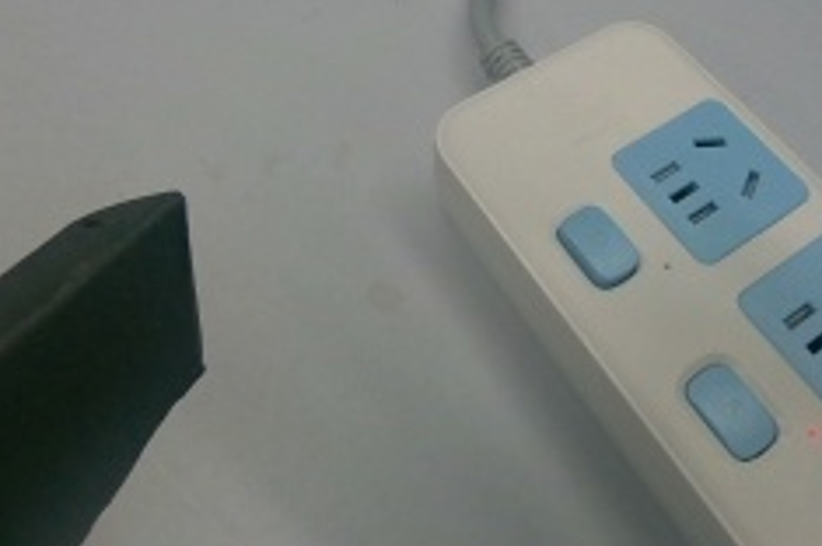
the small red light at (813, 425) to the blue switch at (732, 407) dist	1.5 centimetres
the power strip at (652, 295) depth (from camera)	15.9 centimetres
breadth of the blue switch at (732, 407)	1.1 centimetres
